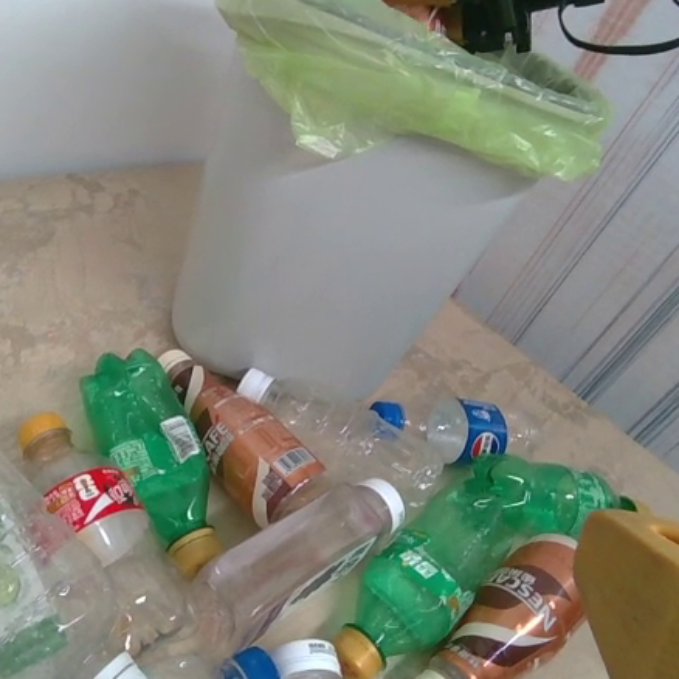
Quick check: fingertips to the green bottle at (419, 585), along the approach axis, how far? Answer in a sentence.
The axial distance from the jaws to the green bottle at (419, 585) is 192 millimetres.
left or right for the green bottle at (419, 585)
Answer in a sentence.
To center on the green bottle at (419, 585), the arm must translate right.
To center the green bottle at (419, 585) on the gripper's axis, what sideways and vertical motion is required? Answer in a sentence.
Aligning the claw with the green bottle at (419, 585) in the tool frame takes 93 millimetres to the right and 235 millimetres down.
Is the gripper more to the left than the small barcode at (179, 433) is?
No.
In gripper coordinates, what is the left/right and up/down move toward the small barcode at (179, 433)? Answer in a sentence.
Aligning the claw with the small barcode at (179, 433) in the gripper frame takes 59 millimetres to the left and 172 millimetres down.
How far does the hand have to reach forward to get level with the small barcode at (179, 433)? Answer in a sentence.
In the gripper's forward direction, the gap from the tips to the small barcode at (179, 433) measures 261 millimetres.
